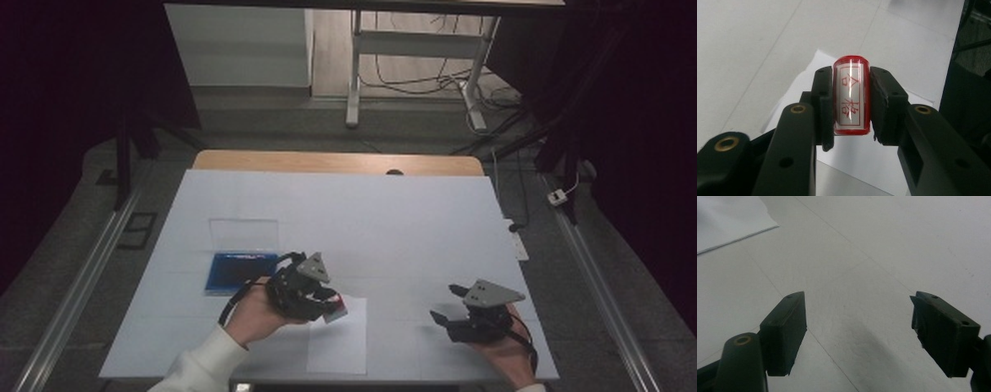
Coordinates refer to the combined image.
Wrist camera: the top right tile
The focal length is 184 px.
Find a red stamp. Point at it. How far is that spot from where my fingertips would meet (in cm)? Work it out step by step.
Where the fingertips would meet: pixel (846, 92), depth ≈ 10.8 cm
Red stamp: pixel (851, 97), depth ≈ 10.4 cm
Ahead = object depth − fingertip depth = 10.4 − 10.8 = -0.4 cm
Right of the fingertips ≈ 0.3 cm
Down from the fingertips ≈ 0.3 cm
Total distance = √(ahead² + right² + down²) = √((-0.4)² + 0.3² + 0.3²) = 0.6 cm
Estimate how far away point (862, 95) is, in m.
0.106
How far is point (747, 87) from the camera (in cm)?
19.1
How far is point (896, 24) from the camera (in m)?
0.234
